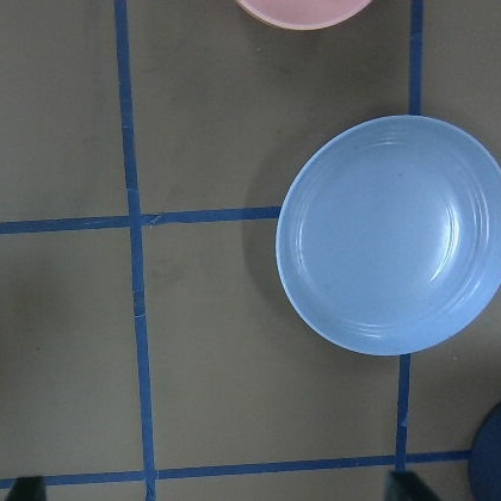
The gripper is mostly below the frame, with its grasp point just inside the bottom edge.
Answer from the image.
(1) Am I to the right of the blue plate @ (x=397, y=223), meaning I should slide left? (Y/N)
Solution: N
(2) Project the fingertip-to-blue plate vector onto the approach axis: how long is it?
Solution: That'd be 329 millimeters.
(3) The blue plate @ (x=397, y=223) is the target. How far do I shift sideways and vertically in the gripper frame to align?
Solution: The gripper should go 183 millimeters to the right and 76 millimeters up.
